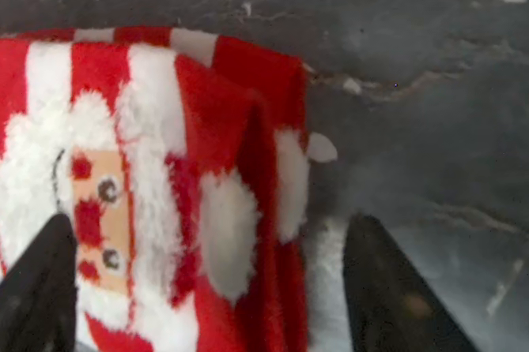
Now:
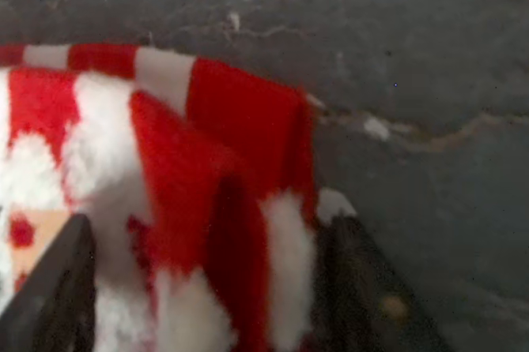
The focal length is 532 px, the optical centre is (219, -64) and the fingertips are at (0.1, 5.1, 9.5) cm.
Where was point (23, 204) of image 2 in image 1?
[83, 145]
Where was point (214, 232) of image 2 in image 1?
[241, 149]
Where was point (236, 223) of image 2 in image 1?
[256, 148]
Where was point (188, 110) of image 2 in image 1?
[216, 70]
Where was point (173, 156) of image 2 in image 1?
[208, 102]
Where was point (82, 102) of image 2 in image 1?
[134, 65]
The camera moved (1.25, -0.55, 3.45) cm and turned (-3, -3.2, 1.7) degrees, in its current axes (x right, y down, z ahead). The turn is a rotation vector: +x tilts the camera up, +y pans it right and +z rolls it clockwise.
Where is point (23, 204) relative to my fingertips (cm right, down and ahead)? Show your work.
Match in image 1: (83, 145)
Lens distortion: small
Without the rotation = (83, 145) rotated by (3, 3.2, -1.7) degrees = (122, 115)
Parallax in x = 122 - 23 = 99 px
Pixels from centre = 122 - 219 = -97 px
Depth = (focal length * move right - pixels from centre * move ahead) / parallax = (532 * 1.25 - (-97) * 3.45) / 99 = (665 - (-334.65)) / 99 = 999.65 / 99 = 10.1 cm
Right of the camera ~ -3.7 cm
Down from the camera ~ 4.7 cm
From the fingertips = (right, down, depth) - fingertips = (-3.7, 4.7, 10.1) - (0.1, 5.1, 9.5) = (-3.8, -0.4, 0.6) cm
Would the fingertips close on that exact spot? maybe
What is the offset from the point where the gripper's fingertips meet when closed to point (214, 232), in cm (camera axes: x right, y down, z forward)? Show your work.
Match in image 1: (241, 149)
Lens distortion: small
Without the rotation = (241, 149) rotated by (3, 3.2, -1.7) degrees = (276, 117)
Parallax in y = 117 - 232 = -115 px
Pixels from centre = 117 - (-64) = 181 px
Depth = (focal length * move down - pixels from centre * move ahead) / parallax = (532 * (-0.55) - 181 * 3.45) / (-115) = (-292.6 - 624.45) / (-115) = -917.05 / (-115) = 8.0 cm
Right of the camera ~ -0.1 cm
Down from the camera ~ 4.2 cm
From the fingertips = (right, down, depth) - fingertips = (-0.1, 4.2, 8.0) - (0.1, 5.1, 9.5) = (-0.2, -0.9, -1.5) cm
Would the fingertips close on that exact spot? maybe
